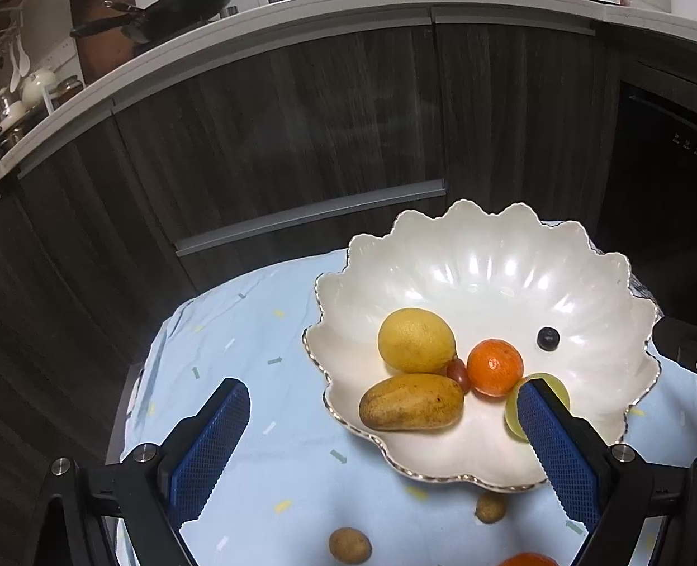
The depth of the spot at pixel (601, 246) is 26.9 in.
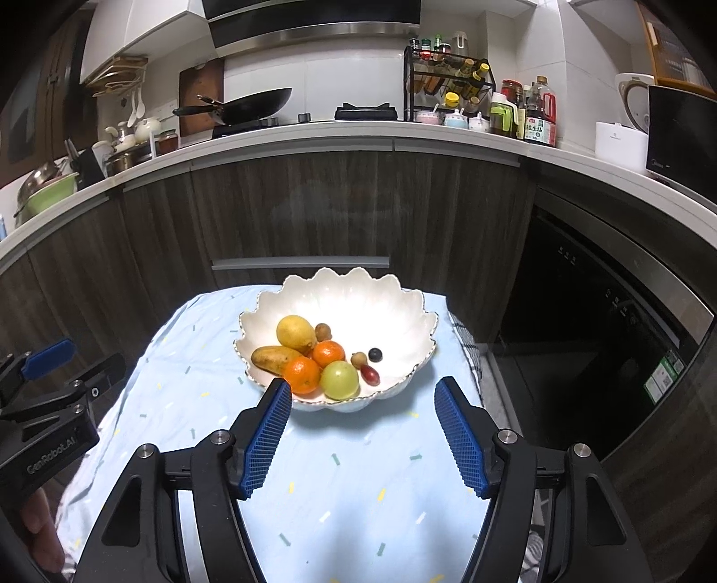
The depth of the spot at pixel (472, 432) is 3.1 in.
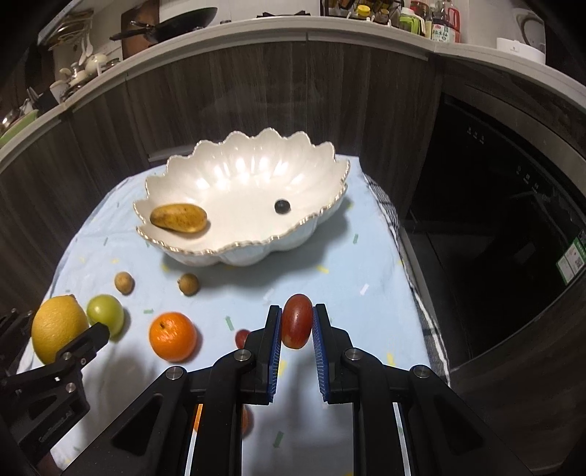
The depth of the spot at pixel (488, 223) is 14.8 in.
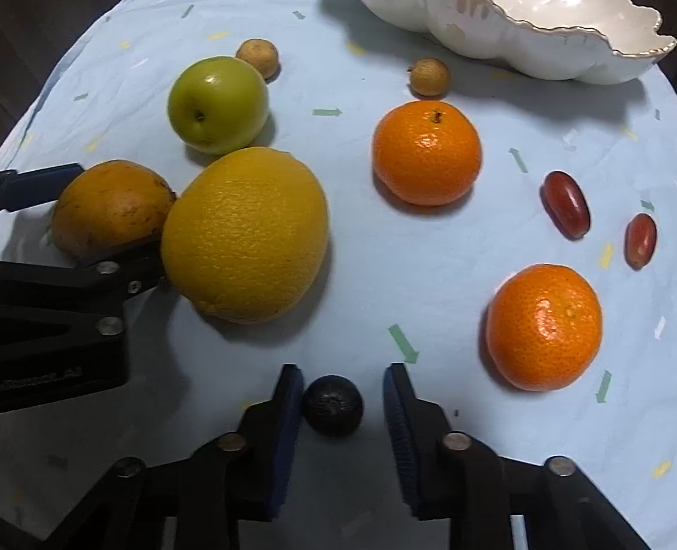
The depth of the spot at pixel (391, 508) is 4.2 in.
